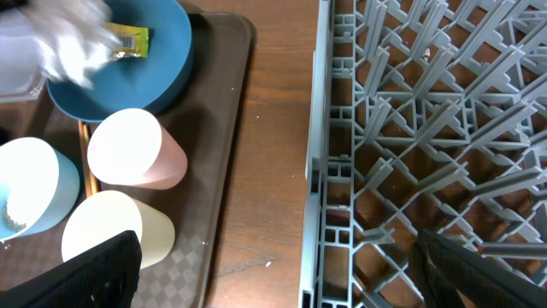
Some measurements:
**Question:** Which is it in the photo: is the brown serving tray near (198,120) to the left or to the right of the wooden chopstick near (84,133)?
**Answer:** Right.

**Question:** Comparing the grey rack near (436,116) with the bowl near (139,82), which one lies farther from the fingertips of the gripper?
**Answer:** The bowl.

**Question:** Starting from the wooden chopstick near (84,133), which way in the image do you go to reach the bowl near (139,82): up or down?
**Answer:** Up.

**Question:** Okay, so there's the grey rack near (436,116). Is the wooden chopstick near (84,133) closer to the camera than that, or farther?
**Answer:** Farther.

